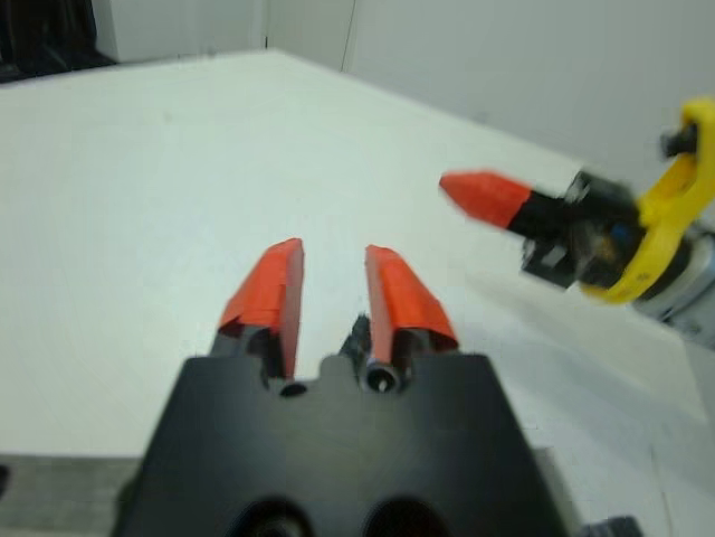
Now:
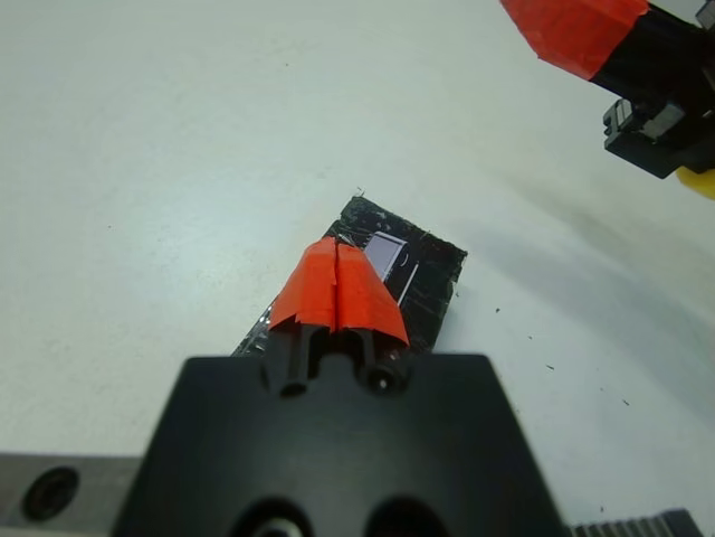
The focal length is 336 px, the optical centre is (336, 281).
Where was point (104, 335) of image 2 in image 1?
hidden
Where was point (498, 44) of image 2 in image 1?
hidden
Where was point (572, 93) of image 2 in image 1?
hidden
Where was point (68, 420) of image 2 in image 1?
hidden
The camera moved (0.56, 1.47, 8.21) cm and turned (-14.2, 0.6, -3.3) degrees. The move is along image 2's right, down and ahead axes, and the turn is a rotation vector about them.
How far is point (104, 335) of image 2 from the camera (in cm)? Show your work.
Match in image 1: hidden, so can't triangulate
Depth ≈ 13.5 cm
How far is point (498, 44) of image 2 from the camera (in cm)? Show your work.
Match in image 1: hidden, so can't triangulate
Depth ≈ 39.9 cm
